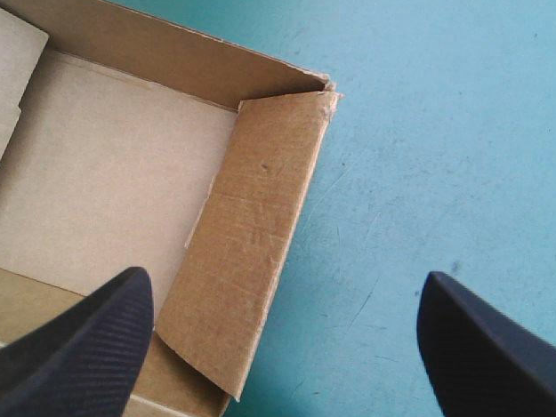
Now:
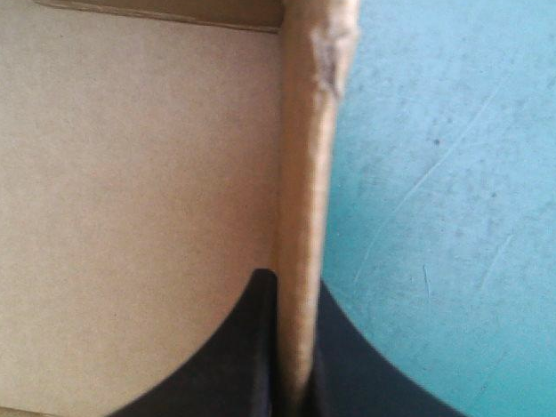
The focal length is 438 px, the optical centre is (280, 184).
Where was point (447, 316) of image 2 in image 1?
[349, 254]
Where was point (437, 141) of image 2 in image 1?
[343, 164]
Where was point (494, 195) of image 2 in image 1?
[371, 191]
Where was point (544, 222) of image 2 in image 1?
[395, 206]
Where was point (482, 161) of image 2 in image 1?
[365, 174]
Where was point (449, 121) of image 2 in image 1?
[349, 155]
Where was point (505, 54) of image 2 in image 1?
[373, 127]
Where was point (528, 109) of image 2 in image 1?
[385, 152]
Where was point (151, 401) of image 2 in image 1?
on the gripper
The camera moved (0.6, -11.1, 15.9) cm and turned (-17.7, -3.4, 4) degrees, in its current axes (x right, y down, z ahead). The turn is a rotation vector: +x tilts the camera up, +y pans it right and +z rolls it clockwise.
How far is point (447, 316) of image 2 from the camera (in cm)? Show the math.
Match in image 1: (349, 254)
Lens distortion: small
With the camera's turn undone = (349, 254) rotated by (17.7, 3.4, -4) degrees = (376, 112)
Disparity in y = 112 - 316 = -204 px
Pixels from centre = 112 - 184 = -72 px
Depth = (focal length * move down - pixels from centre * move ahead) / disparity = (438 * (-11.1) - (-72) * 15.9) / (-204) = (-4861.8 - (-1144.8)) / (-204) = -3717 / (-204) = 18.2 cm
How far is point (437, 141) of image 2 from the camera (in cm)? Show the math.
Match in image 1: (343, 164)
Lens distortion: small
With the camera's turn undone = (343, 164) rotated by (17.7, 3.4, -4) degrees = (368, 15)
Disparity in y = 15 - 141 = -126 px
Pixels from centre = 15 - 184 = -169 px
Depth = (focal length * move down - pixels from centre * move ahead) / disparity = (438 * (-11.1) - (-169) * 15.9) / (-126) = (-4861.8 - (-2687.1)) / (-126) = -2174.7 / (-126) = 17.3 cm
